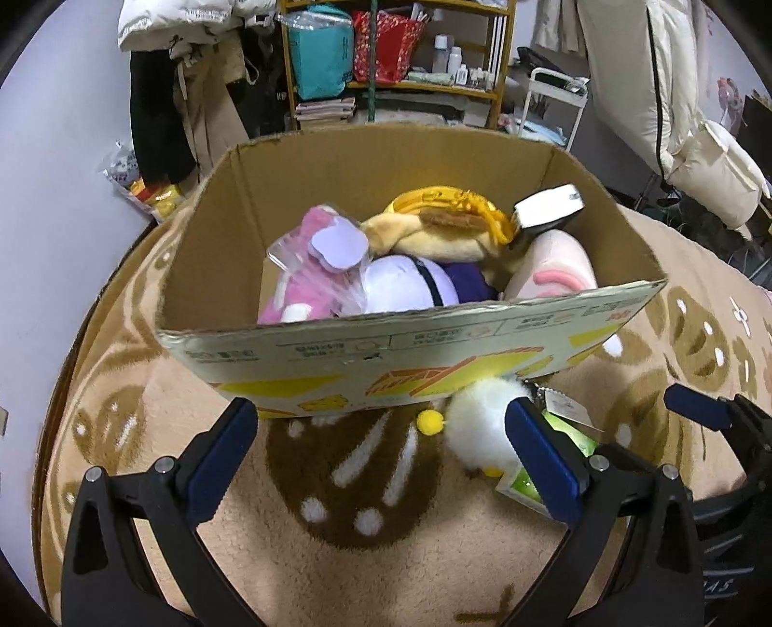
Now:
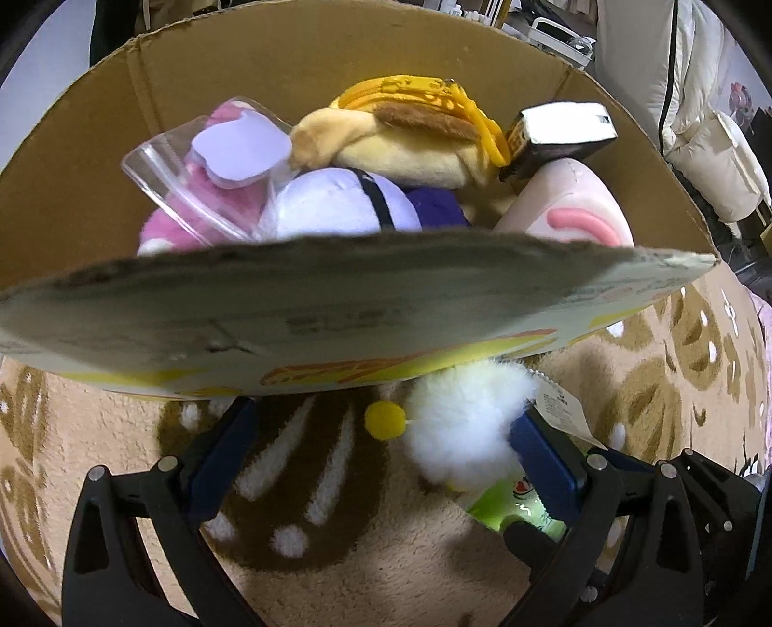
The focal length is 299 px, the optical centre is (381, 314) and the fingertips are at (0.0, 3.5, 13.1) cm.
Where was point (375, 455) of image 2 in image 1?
[432, 450]
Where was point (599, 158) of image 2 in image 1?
[579, 220]
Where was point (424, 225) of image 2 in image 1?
[458, 290]
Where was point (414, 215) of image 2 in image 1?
[450, 284]
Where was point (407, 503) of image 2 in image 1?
[457, 486]
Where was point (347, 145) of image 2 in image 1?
[402, 238]
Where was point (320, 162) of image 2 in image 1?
[385, 250]
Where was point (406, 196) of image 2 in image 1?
[445, 272]
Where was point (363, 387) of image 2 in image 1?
[422, 403]
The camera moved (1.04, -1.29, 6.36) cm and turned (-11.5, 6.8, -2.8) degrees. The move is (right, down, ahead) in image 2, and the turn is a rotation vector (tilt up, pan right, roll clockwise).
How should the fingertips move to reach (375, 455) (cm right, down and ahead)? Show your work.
In image 1: (432, 450)
Lens distortion: small
Without the rotation = (432, 450) rotated by (11.5, -6.8, 2.8) degrees = (389, 383)
Parallax in y = 383 − 455 = -72 px
Pixels from centre = 383 − 314 = 69 px
Depth = (focal length × move down − pixels from centre × move ahead) / parallax = (299 × (-1.29) − 69 × 6.36) / (-72) = (-385.71 − 438.84) / (-72) = -824.55 / (-72) = 11.5 cm
Right of the camera ≈ -0.3 cm
Down from the camera ≈ 5.9 cm
From the fingertips = (right, down, depth) − fingertips = (-0.3, 5.9, 11.5) − (0.0, 3.5, 13.1) = (-0.3, 2.4, -1.6) cm
Between the fingers? no
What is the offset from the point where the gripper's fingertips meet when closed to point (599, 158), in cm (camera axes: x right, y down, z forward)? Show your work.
In image 1: (579, 220)
Lens distortion: too large to triangulate
Depth by eye ≈ 11.4 cm
Right of the camera ≈ 12.0 cm
Down from the camera ≈ -8.6 cm
From the fingertips = (right, down, depth) − fingertips = (12.0, -8.6, 11.4) − (0.0, 3.5, 13.1) = (12.0, -12.1, -1.7) cm
Between the fingers? no
